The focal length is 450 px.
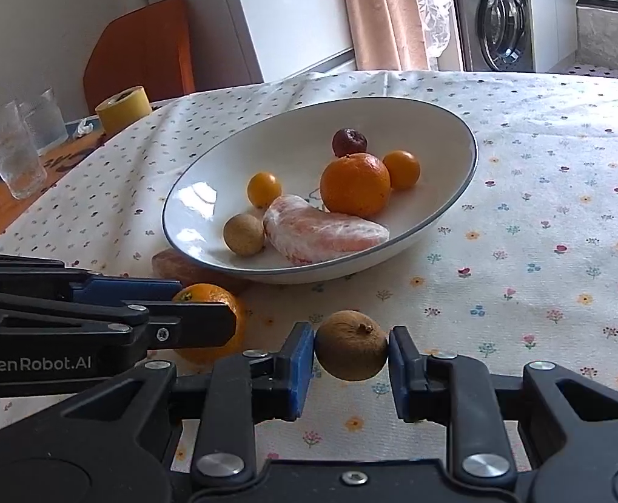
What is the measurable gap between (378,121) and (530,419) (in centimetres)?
29.2

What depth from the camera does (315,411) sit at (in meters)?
0.189

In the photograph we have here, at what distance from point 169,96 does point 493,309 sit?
1.088m

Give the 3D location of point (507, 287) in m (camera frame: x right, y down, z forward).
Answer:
(0.099, 0.019, 0.211)

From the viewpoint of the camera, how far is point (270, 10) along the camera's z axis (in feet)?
3.270

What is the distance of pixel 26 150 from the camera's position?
1.680 ft

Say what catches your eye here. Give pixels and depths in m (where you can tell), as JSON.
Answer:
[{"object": "white plate", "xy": [196, 195], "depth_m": 0.313}, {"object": "orange", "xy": [205, 293]}, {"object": "yellow tape roll", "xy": [122, 106], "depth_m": 0.575}, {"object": "brown longan", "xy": [350, 345], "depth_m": 0.128}]

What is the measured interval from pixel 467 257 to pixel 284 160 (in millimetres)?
175

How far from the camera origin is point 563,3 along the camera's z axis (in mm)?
1897

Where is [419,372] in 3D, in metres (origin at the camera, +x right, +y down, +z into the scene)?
(0.025, 0.028, 0.098)

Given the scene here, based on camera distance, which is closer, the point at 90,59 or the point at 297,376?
the point at 297,376

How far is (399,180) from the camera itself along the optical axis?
282 millimetres

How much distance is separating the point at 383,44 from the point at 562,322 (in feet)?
3.872

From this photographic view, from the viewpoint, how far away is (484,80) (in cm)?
42.6

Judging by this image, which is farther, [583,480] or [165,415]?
[165,415]

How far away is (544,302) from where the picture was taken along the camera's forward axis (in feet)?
0.646

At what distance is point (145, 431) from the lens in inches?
2.70

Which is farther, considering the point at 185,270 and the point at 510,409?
the point at 185,270
